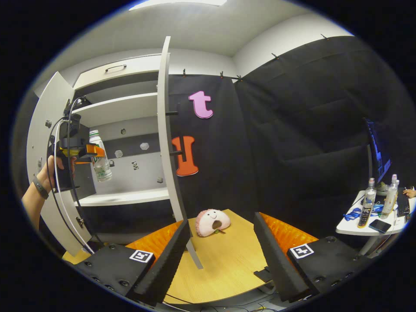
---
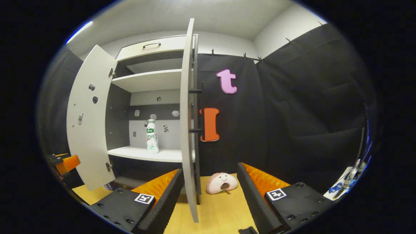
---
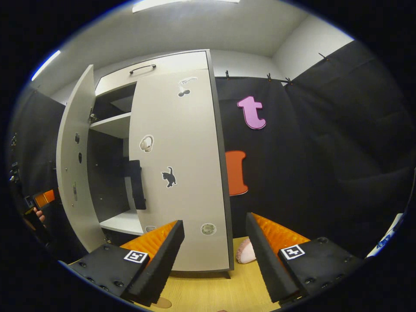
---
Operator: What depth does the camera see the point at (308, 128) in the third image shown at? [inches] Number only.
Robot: 31.0
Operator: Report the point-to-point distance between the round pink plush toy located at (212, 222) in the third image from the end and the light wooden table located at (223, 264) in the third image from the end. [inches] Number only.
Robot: 12.6
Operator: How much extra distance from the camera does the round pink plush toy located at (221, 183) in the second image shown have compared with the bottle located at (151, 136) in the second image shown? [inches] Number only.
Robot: 4.3
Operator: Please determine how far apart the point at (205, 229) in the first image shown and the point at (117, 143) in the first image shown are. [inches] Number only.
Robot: 30.8
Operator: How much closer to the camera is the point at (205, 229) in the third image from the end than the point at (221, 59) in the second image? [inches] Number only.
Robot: 9.7
